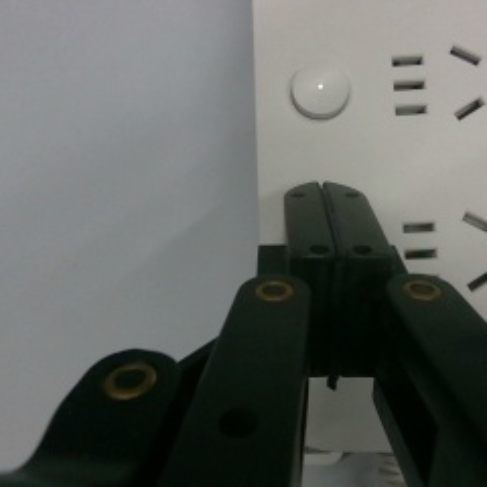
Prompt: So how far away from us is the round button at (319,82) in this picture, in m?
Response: The depth is 0.111m.

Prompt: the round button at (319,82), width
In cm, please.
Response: I'd estimate 1.4cm.

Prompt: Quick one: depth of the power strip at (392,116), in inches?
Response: About 4.4in.

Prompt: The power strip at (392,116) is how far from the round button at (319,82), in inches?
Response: I get 0.8in.

